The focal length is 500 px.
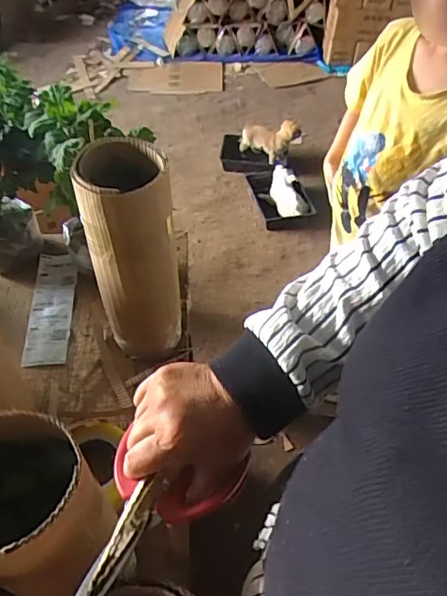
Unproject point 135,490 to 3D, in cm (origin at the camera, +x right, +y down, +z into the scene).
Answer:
(-6.6, 14.5, 37.2)

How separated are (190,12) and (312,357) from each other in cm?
268.9

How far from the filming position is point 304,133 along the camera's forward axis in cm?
243.1

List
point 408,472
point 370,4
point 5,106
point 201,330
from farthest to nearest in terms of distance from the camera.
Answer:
point 370,4
point 201,330
point 5,106
point 408,472

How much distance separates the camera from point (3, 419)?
16.48 inches

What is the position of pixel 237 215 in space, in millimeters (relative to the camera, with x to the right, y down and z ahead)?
(58, -345, 2118)

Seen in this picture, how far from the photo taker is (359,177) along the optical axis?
0.98m

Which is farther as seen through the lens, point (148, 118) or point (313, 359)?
point (148, 118)

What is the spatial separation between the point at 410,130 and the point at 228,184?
1446 millimetres

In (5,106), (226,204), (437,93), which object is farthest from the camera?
(226,204)

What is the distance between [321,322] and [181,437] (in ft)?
0.45

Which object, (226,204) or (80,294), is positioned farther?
(226,204)

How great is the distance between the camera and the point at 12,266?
0.93 meters

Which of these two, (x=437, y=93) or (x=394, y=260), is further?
(x=437, y=93)

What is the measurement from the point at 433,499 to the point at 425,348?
2.70 inches

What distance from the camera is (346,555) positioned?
204mm

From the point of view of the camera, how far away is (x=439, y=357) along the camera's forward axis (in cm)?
21.5

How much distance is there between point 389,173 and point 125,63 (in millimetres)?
2071

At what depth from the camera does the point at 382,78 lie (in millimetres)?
928

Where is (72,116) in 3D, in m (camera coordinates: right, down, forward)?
(-0.219, -0.262, 0.737)

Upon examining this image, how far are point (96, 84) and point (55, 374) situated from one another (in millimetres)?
2143

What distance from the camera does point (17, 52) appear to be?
2.31 meters

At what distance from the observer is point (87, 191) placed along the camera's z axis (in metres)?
0.58
